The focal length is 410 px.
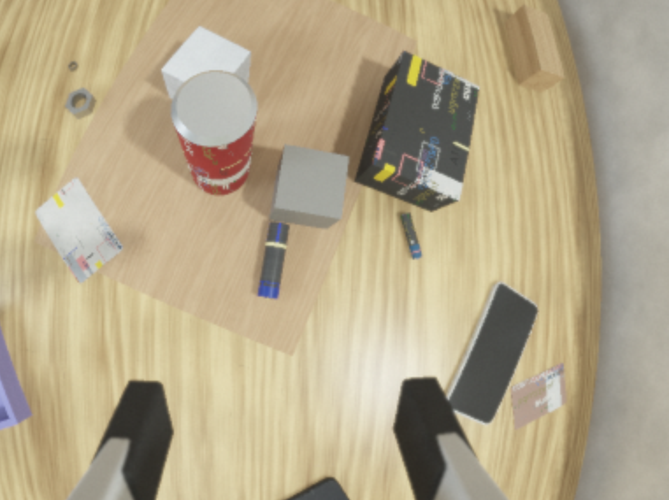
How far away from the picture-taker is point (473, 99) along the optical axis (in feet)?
1.19

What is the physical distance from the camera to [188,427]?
32.5 centimetres

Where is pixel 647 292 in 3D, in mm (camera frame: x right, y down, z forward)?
(401, 46, 417)

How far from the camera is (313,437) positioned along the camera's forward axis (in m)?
0.35

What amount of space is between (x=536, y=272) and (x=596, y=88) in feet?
1.07

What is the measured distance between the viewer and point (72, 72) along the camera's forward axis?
330mm

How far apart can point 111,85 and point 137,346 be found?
0.26 m

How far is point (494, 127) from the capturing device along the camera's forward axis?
43.5cm

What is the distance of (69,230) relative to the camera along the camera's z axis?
31.6 centimetres

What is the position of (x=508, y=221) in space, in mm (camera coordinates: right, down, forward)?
(192, -33, 425)

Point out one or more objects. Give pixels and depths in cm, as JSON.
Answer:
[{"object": "battery", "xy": [273, 260], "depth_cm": 34.1}, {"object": "card", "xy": [78, 230], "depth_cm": 31.8}, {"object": "box", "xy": [420, 134], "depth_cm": 34.4}, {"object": "block", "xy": [309, 186], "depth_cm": 31.9}, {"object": "can", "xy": [216, 128], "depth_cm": 22.6}]

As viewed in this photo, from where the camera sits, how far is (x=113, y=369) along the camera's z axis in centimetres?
31.5

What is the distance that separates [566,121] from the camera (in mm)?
469

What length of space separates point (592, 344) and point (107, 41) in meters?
0.66
